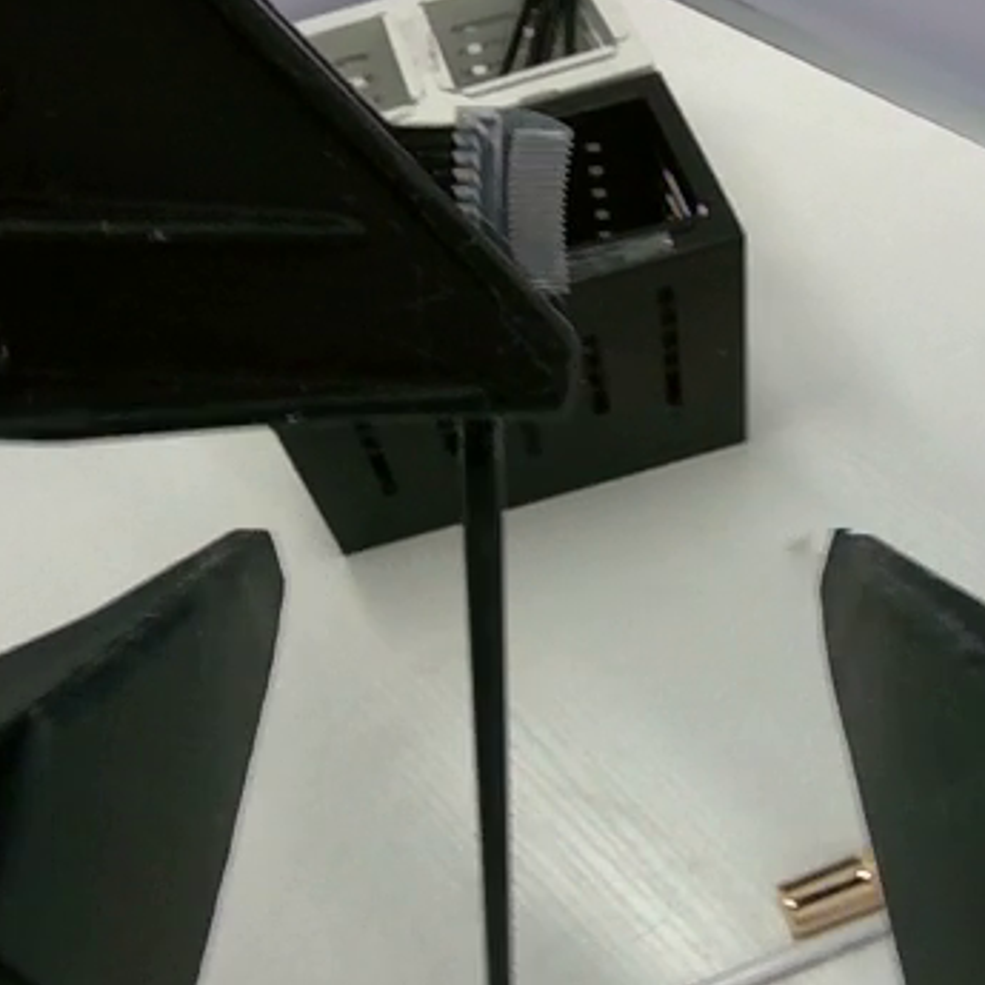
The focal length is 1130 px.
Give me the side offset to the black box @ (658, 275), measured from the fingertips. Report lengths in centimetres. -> Right by 4 cm.
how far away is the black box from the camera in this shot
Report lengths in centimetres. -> 41 cm.
